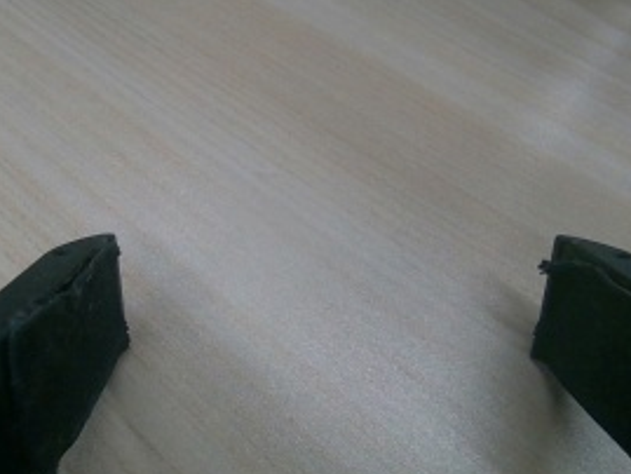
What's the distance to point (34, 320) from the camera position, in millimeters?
about 60 mm
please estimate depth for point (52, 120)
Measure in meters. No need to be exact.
about 0.12 m
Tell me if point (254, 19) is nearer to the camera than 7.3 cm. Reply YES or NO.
NO
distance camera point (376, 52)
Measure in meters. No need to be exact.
about 0.14 m
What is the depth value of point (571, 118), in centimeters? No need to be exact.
about 13 cm
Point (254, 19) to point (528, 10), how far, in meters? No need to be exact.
about 0.08 m
